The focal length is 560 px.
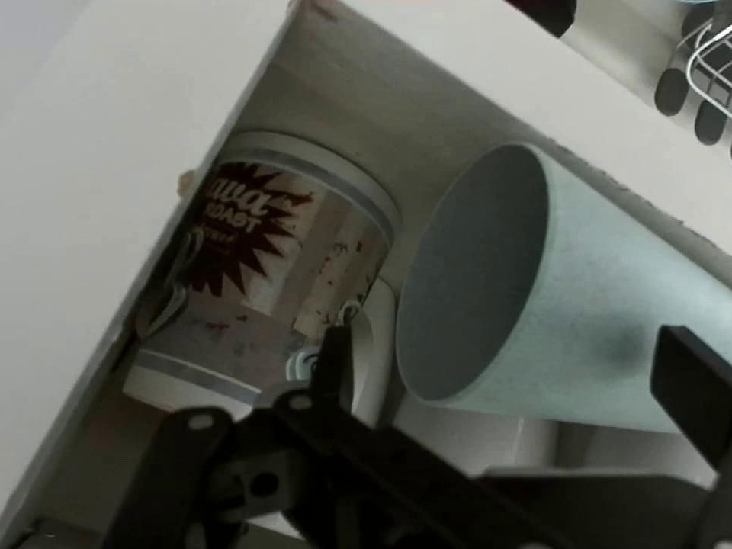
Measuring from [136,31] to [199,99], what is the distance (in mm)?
20

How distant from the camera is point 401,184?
0.232 meters

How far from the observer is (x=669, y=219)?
0.618 ft

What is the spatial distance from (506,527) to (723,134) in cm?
71.9

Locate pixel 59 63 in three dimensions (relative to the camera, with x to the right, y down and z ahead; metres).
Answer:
(-0.066, -0.046, 0.125)

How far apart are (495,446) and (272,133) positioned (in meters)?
0.185

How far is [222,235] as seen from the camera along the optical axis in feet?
0.705

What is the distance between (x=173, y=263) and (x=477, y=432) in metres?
0.168

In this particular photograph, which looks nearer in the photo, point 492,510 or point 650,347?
point 492,510

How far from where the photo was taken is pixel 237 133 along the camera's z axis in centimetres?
23.6

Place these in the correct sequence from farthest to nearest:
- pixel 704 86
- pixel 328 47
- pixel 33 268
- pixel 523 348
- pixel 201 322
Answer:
1. pixel 704 86
2. pixel 201 322
3. pixel 328 47
4. pixel 523 348
5. pixel 33 268

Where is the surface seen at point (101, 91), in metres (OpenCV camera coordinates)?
(-0.058, -0.040, 0.127)

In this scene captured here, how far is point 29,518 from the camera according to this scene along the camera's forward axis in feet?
1.050

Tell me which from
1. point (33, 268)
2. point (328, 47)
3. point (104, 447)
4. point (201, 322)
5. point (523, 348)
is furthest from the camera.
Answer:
point (104, 447)

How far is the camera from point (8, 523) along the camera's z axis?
112mm

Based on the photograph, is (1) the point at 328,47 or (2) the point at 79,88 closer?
(2) the point at 79,88

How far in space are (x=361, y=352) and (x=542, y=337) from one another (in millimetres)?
142

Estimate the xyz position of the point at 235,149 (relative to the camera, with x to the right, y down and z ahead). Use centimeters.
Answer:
(-5.2, -5.1, 23.0)

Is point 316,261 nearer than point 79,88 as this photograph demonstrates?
No

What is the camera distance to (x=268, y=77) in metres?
0.200

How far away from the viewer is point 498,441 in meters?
0.282

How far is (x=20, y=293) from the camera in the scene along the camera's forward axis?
0.114 m

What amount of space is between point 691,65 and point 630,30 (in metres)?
0.078
